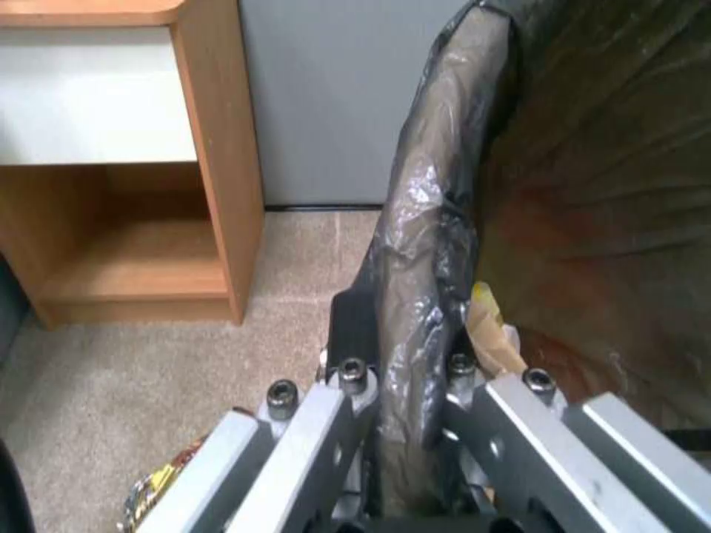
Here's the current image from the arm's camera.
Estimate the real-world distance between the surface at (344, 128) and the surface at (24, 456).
From the surface at (344, 128) to the surface at (24, 456) it is 74.0 centimetres.
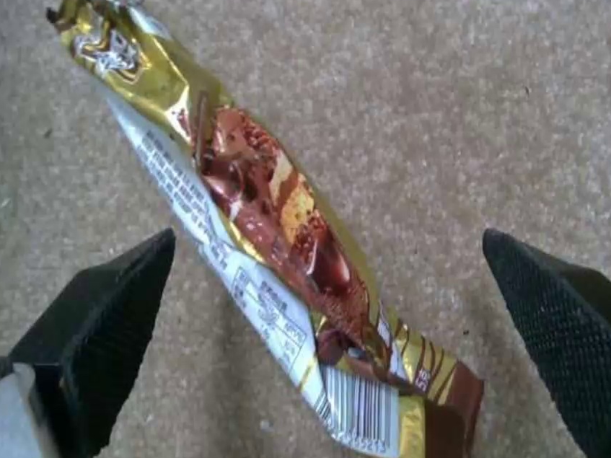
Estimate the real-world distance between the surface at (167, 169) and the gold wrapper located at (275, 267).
From the surface at (167, 169) to the gold wrapper located at (275, 267) it is 5.0 centimetres.
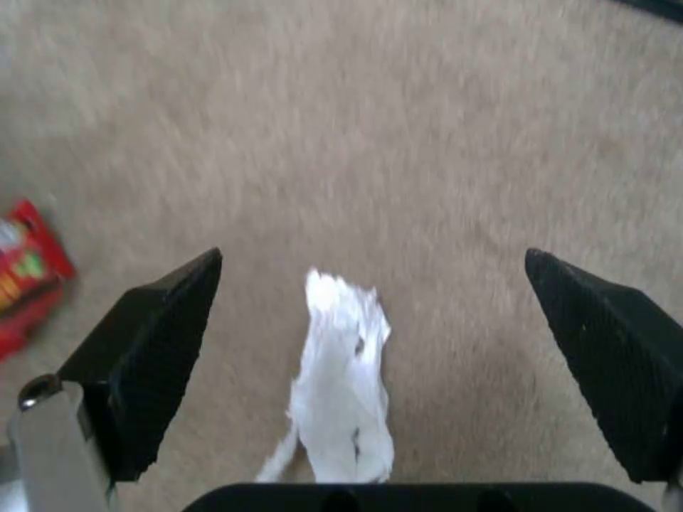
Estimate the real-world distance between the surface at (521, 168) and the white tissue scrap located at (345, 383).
From the surface at (521, 168) to the white tissue scrap located at (345, 383) it is 18.0 centimetres.
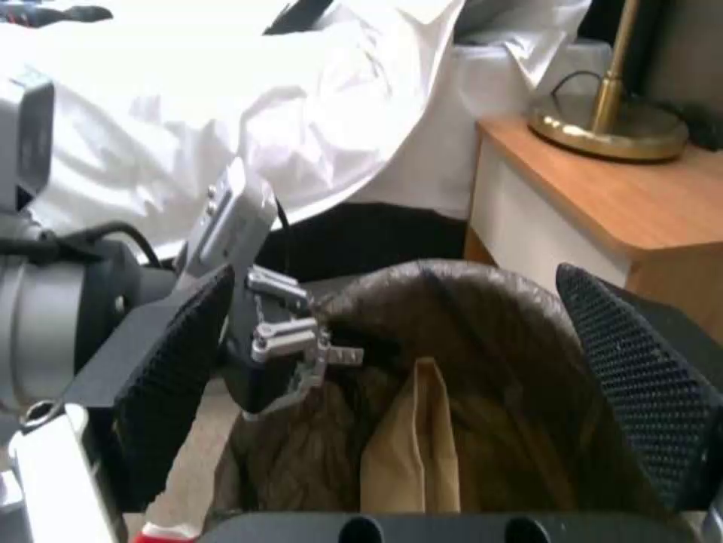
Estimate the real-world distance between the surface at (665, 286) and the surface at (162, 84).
From the surface at (665, 286) to the surface at (162, 84) it is 71.2 centimetres.
